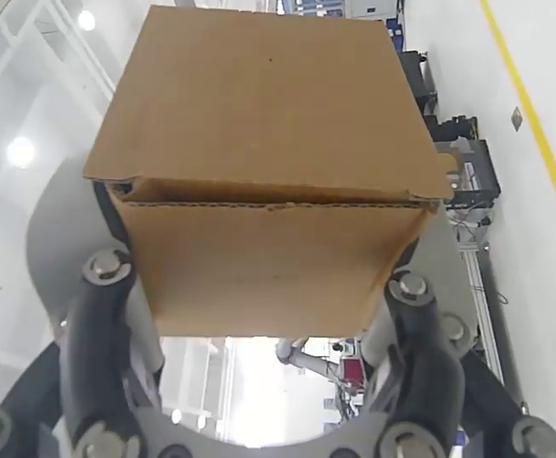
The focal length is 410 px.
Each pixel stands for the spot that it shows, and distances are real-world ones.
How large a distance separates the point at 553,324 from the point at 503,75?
154.7 cm

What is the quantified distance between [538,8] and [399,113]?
104.20 inches

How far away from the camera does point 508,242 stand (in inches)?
108.96

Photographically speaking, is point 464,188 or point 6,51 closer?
point 464,188

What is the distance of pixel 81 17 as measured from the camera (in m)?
7.133

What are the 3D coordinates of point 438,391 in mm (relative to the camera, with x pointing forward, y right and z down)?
(81, 30, 31)

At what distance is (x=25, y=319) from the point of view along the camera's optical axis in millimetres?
6350

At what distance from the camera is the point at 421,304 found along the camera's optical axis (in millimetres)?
92

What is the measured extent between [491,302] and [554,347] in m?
0.895

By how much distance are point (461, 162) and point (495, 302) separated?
1.051 m

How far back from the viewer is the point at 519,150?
2.475 metres

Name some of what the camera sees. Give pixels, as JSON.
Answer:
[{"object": "carton", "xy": [261, 137]}]

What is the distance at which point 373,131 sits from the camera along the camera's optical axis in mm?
100

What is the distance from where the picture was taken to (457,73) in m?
3.500

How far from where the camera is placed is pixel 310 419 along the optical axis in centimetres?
796.0

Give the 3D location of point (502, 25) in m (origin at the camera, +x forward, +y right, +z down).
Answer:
(2.534, 1.472, -1.327)

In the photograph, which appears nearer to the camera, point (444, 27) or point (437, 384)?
point (437, 384)

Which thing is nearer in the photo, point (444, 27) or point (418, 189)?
point (418, 189)
